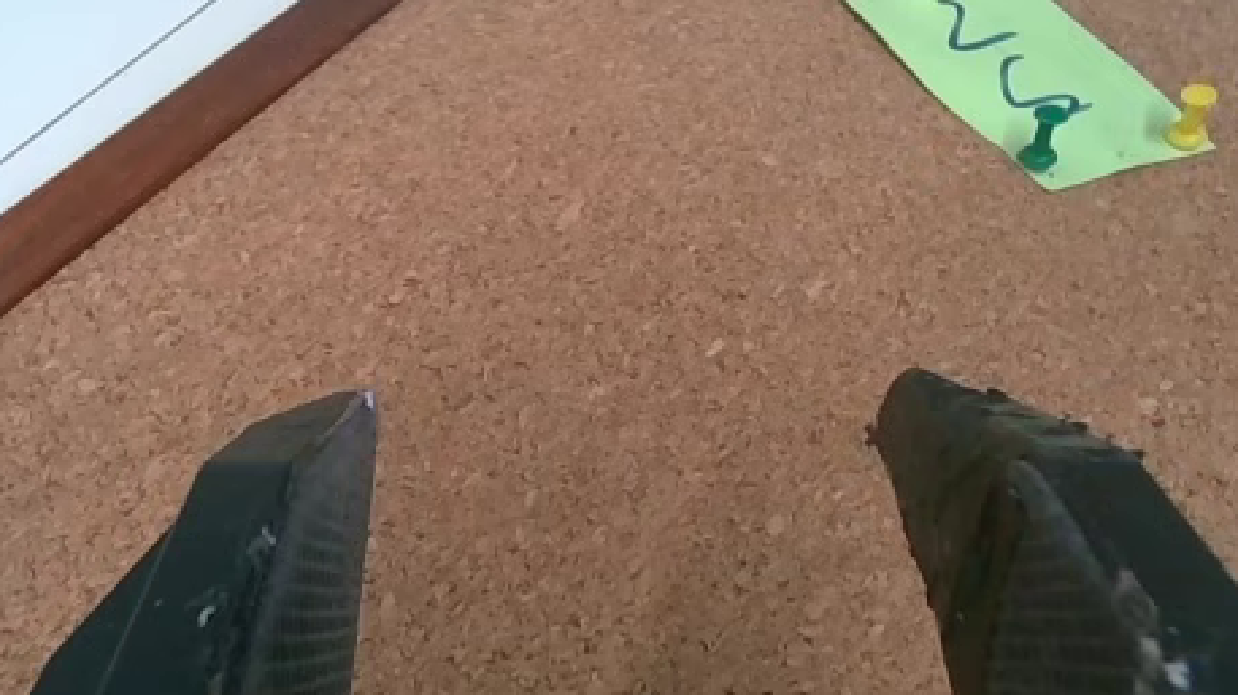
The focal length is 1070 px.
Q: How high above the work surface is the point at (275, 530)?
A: 9 centimeters
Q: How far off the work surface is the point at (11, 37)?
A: 0 centimeters
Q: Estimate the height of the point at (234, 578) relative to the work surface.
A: 9 centimeters
